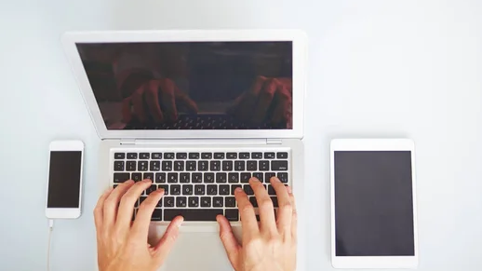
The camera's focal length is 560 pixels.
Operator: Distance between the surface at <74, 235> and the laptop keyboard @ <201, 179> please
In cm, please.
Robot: I'd say 24.2 cm.
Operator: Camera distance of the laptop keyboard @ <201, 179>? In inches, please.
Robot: Roughly 33.5 in.
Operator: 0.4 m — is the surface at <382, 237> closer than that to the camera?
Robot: no
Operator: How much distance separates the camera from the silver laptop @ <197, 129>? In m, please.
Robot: 0.834 m or so.
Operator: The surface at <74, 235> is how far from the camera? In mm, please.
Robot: The camera is 908 mm from the surface at <74, 235>.
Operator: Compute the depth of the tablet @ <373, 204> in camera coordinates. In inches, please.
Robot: 35.1 in.
